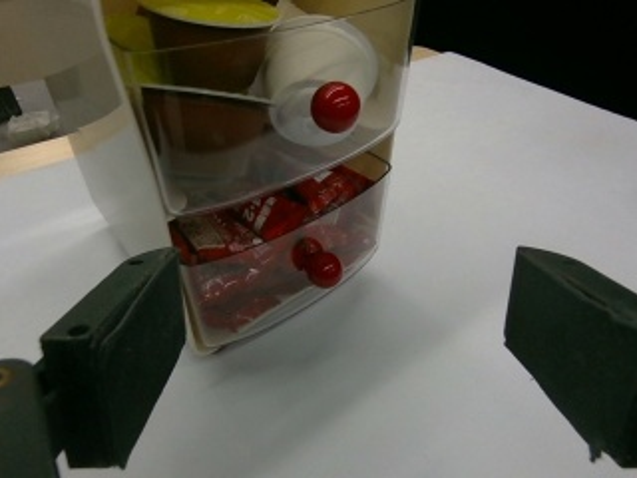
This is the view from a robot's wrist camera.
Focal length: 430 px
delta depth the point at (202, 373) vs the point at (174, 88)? 9.4 cm.
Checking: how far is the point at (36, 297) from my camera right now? 25.8 cm.
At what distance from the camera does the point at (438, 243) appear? 30.6 cm.
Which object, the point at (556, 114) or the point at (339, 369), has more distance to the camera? The point at (556, 114).
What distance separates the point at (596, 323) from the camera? 7.2 cm.
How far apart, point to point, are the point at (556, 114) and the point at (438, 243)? 27.1 cm.
